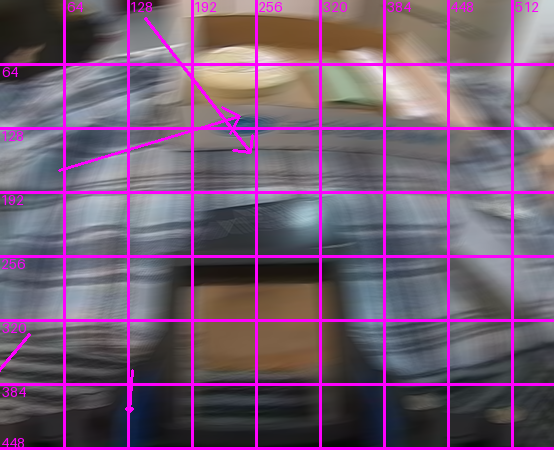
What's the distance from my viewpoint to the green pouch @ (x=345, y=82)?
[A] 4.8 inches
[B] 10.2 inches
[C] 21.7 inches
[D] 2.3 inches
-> B
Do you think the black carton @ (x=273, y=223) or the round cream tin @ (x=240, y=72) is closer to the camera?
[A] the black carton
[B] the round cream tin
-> A
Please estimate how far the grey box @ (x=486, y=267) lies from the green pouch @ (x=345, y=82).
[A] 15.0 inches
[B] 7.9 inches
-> B
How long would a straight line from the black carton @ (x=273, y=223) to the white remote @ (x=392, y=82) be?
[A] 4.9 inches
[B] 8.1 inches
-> B
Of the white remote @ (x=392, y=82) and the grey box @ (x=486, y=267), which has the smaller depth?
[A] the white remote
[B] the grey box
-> B
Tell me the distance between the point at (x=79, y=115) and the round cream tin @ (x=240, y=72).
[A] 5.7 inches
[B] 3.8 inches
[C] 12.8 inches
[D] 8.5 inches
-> A
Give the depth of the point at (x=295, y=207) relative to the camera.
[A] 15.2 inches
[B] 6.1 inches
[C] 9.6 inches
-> B
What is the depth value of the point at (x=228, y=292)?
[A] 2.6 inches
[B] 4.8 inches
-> B
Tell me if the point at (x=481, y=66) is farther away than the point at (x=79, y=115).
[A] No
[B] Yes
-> B
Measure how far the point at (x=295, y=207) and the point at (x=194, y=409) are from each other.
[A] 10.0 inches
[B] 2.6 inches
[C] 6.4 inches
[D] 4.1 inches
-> D
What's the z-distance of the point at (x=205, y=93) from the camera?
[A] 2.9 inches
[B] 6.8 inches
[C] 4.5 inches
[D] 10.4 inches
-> B
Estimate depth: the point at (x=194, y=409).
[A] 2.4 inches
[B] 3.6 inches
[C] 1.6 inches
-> B
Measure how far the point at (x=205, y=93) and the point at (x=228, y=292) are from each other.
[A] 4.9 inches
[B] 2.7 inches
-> A
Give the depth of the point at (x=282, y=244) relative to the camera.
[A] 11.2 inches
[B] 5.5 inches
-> B
